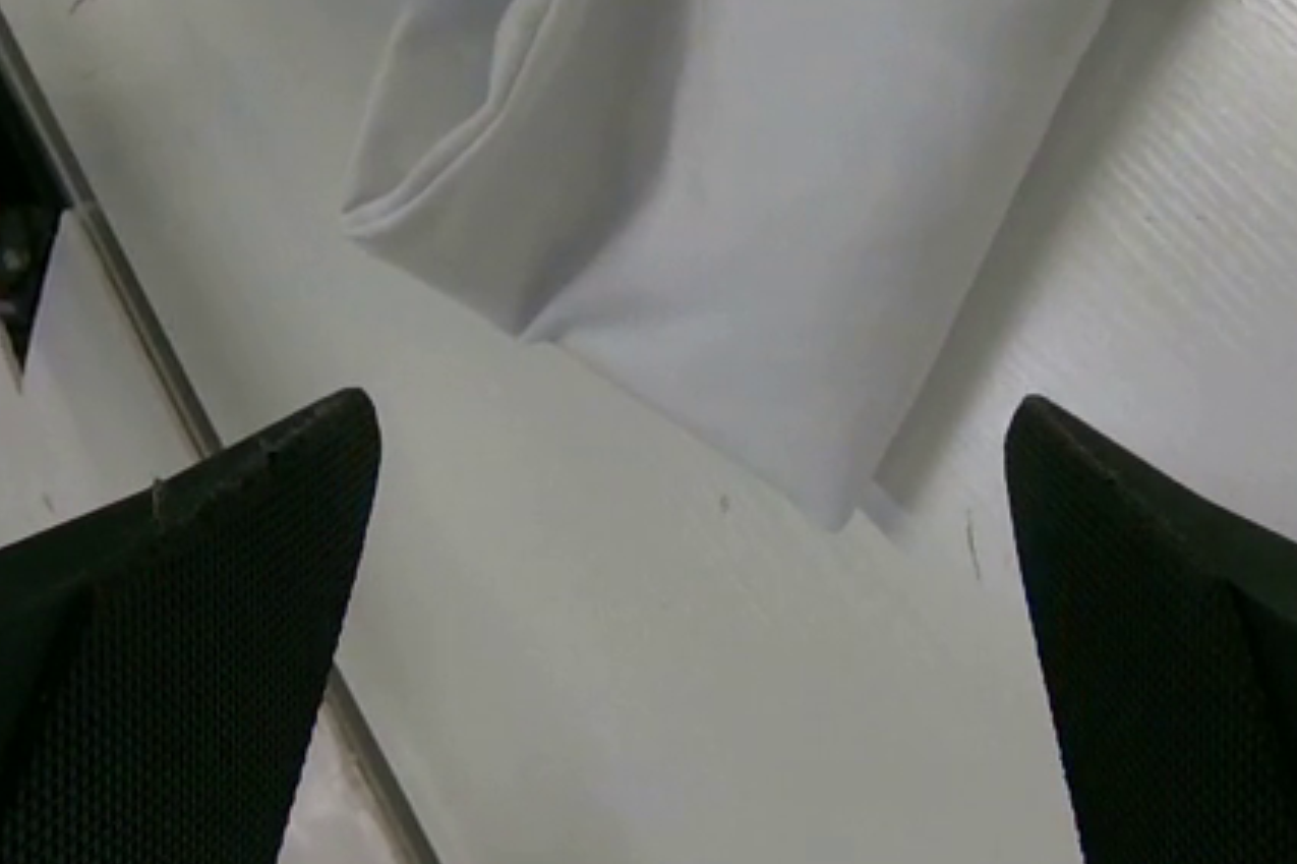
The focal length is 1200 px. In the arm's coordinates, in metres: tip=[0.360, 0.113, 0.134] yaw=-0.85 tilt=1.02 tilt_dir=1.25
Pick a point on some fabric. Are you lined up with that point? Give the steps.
Fabric: pixel (740, 44)
Going straight down, the gripper lands at: (1091, 339)
Error right in the image: about -0.064 m
Error up in the image: about 0.062 m
Image right, in the arm's axes = (cos(yaw), sin(yaw)) = (cos(-0.85), sin(-0.85)) = (0.660, -0.751)
Image up, in the arm's axes = (-sin(yaw), cos(yaw)) = (0.751, 0.660)
Move = error right * image right + error up * image up = -0.064 * (0.660, -0.751) + 0.062 * (0.751, 0.660) = (0.004, 0.089) m
New position = tip + move = (0.360, 0.113) + (0.004, 0.089) = (0.364, 0.202) m
Distance to move = sqrt(0.004^2 + 0.089^2) = 0.089 m
Lined up (within 0.02 m)? 0.089 >= 0.02, so no
